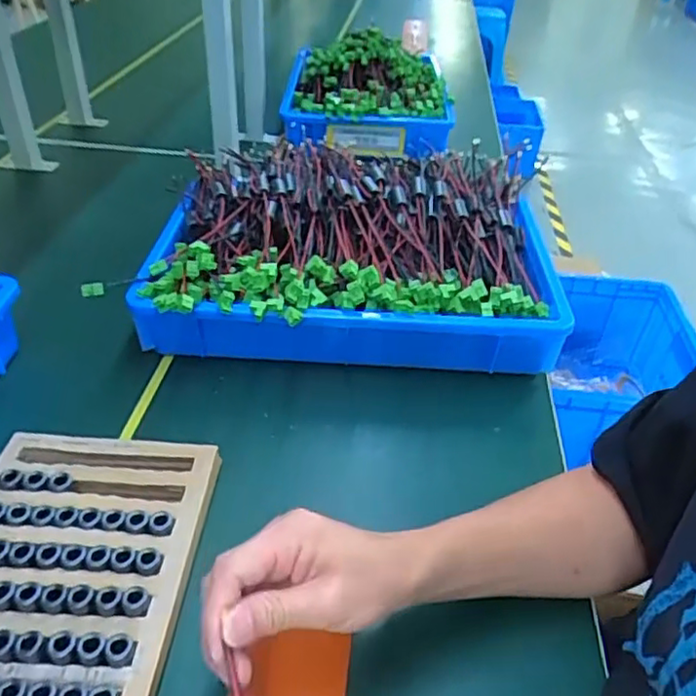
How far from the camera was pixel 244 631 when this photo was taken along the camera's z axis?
336 mm

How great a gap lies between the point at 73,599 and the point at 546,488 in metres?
0.331

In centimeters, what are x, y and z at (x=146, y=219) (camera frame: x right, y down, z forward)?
(-24.7, -15.7, 78.6)

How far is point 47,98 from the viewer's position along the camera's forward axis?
3.437 ft

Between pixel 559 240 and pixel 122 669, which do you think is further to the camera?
pixel 559 240

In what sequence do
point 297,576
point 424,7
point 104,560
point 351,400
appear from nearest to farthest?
point 297,576, point 104,560, point 351,400, point 424,7

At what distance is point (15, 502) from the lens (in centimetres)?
47.7

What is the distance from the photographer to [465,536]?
1.358 feet

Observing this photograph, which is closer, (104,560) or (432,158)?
(104,560)

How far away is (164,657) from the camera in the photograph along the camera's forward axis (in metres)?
0.410

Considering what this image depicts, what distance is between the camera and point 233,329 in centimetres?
61.3

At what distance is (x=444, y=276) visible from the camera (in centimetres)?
65.0

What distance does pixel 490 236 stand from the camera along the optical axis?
28.70 inches

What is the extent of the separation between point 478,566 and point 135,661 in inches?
8.79

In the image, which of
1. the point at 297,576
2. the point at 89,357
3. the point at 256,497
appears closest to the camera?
the point at 297,576

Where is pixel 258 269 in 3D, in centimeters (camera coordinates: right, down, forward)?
(-8.5, -7.5, 61.2)

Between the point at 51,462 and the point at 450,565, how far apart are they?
0.331m

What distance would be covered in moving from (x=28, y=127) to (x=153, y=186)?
0.886 feet

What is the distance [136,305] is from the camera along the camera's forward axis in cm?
60.3

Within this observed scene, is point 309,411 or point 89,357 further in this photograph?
point 89,357

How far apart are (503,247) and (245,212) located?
0.947 ft

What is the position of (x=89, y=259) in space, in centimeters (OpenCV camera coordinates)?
(-32.7, -11.1, 80.9)

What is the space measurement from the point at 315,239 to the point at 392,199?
0.097 m
